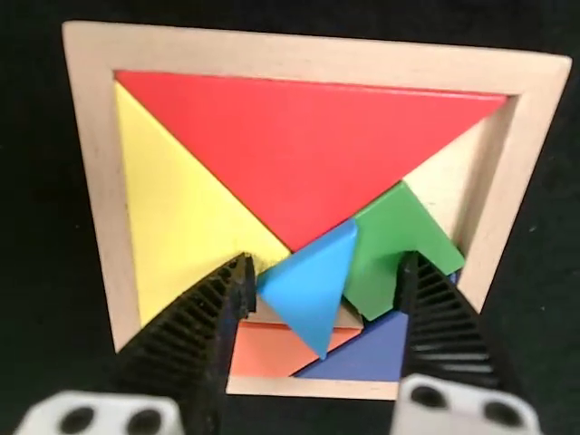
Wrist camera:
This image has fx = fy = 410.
What's farther from the viewpoint: the surface at [430, 238] or the surface at [136, 40]?
The surface at [430, 238].
depth from camera for the blue triangle at [308, 286]
A rough figure will do.
12 centimeters.
Which one is farther, camera-wise: the surface at [470, 129] or the surface at [75, 367]?
The surface at [75, 367].
How far does the surface at [536, 372] lie from the point of view of this shot? A rough figure will do.
16 centimeters.
How much is the distance from the blue triangle at [308, 286] to the surface at [430, 238]? A rough figure will do.
4 centimeters.
Checking: how far is the surface at [346, 87] from my camera right now? A rough figure will do.
10 centimeters.
What's the z-distance of the surface at [356, 170] from the camera? A rough figure will do.
11 centimeters.
